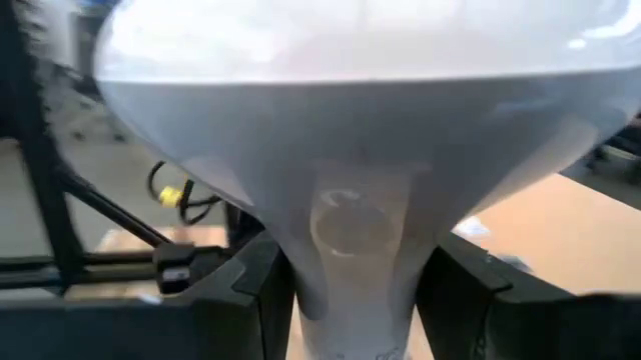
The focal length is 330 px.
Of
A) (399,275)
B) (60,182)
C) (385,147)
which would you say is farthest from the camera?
(60,182)

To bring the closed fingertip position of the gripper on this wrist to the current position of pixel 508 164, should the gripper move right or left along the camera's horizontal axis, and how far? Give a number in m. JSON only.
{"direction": "right", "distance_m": 0.020}

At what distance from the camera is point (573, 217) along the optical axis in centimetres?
88.6

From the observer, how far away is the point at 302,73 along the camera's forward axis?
0.149 ft

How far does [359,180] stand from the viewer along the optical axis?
5.5 centimetres

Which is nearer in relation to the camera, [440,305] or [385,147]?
[385,147]

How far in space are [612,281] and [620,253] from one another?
0.15 meters

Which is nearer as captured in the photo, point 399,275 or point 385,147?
point 385,147

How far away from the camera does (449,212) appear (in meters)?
0.06

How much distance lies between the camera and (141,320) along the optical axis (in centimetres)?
3.5

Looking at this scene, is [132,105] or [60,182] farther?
[60,182]

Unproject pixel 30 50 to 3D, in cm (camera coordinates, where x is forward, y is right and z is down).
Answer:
(45.0, -40.4, -18.1)

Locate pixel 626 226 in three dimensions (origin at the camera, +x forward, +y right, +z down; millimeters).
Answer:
(863, 817, 123)

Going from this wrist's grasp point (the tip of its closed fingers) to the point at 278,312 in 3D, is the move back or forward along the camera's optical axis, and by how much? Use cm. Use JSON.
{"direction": "back", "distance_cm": 3.2}

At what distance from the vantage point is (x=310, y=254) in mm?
71

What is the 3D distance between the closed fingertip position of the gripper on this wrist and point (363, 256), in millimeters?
41

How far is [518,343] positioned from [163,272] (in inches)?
11.30

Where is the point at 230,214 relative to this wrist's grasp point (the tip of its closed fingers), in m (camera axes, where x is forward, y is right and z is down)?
(0.220, -0.101, 0.016)

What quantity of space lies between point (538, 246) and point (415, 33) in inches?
33.97

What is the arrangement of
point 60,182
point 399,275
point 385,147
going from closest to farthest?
point 385,147, point 399,275, point 60,182

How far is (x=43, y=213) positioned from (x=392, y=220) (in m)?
0.68

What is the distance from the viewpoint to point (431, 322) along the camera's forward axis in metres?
0.08

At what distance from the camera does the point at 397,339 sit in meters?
0.09

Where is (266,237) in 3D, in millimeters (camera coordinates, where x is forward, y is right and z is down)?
(87, -14, 15)

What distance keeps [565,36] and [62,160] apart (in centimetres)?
66.8

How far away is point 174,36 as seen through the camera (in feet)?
0.17

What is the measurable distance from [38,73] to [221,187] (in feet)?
1.92
